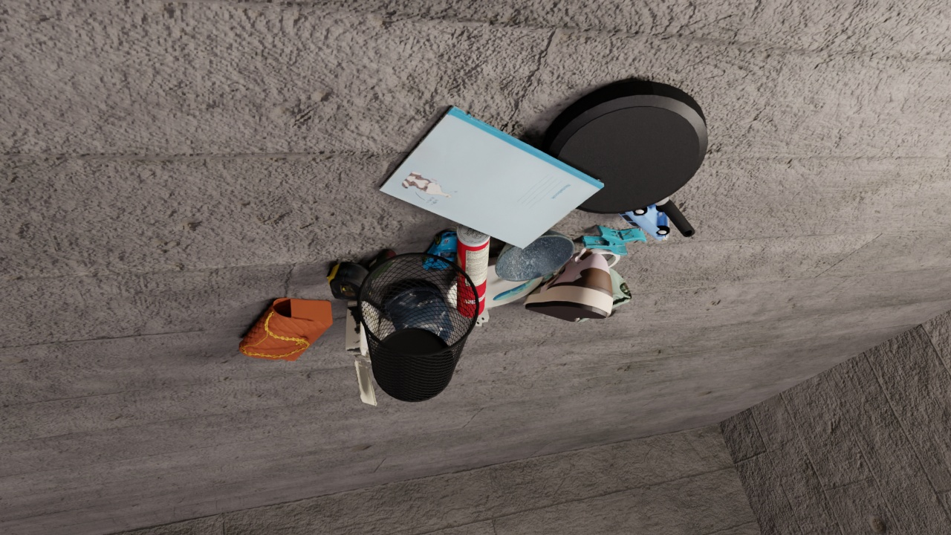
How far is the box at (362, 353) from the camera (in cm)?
123.7
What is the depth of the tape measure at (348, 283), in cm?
110.0
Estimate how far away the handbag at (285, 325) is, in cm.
122.5
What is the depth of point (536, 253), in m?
1.105
